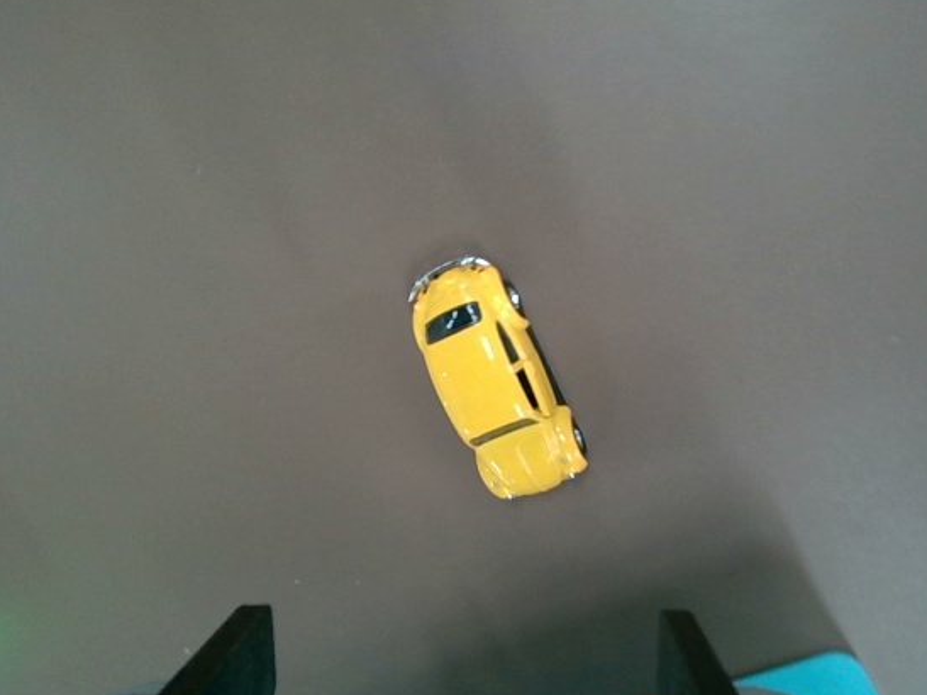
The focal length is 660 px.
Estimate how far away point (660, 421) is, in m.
0.290
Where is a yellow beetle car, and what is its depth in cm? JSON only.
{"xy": [495, 383], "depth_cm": 26.1}
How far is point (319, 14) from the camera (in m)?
0.275
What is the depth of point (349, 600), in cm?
35.1
